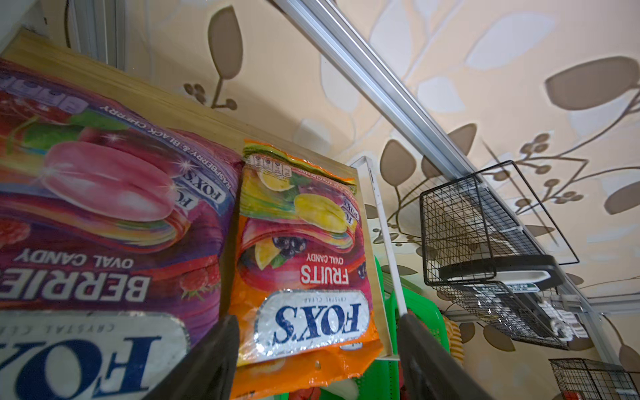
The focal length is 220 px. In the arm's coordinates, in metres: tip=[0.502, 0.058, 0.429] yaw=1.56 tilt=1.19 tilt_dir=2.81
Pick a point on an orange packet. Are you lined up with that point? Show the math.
Orange packet: pixel (305, 276)
Spot straight below the gripper: (266, 338)
Offset right in the image ≈ 0.019 m
Offset up in the image ≈ 0.033 m
Image right, in the arm's axes = (cos(yaw), sin(yaw)) = (cos(1.56), sin(1.56)) = (0.011, 1.000)
Image up, in the arm's axes = (-sin(yaw), cos(yaw)) = (-1.000, 0.011)
Move = offset right * image right + offset up * image up = 0.019 * (0.011, 1.000) + 0.033 * (-1.000, 0.011) = (-0.033, 0.019) m
New position = tip + move = (0.502, 0.058) + (-0.033, 0.019) = (0.469, 0.077) m
Distance to move = sqrt((-0.033)^2 + 0.019^2) = 0.038 m
Lined up (within 0.02 m)? 0.038 >= 0.02, so no
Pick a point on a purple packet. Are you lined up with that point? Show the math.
Purple packet: pixel (103, 208)
Spot straight below the gripper: (266, 338)
Offset right in the image ≈ -0.089 m
Offset up in the image ≈ 0.045 m
Image right, in the arm's axes = (cos(yaw), sin(yaw)) = (cos(1.56), sin(1.56)) = (0.011, 1.000)
Image up, in the arm's axes = (-sin(yaw), cos(yaw)) = (-1.000, 0.011)
Move = offset right * image right + offset up * image up = -0.089 * (0.011, 1.000) + 0.045 * (-1.000, 0.011) = (-0.046, -0.089) m
New position = tip + move = (0.502, 0.058) + (-0.046, -0.089) = (0.456, -0.031) m
Distance to move = sqrt((-0.046)^2 + (-0.089)^2) = 0.100 m
Lined up (within 0.02 m)? 0.100 >= 0.02, so no
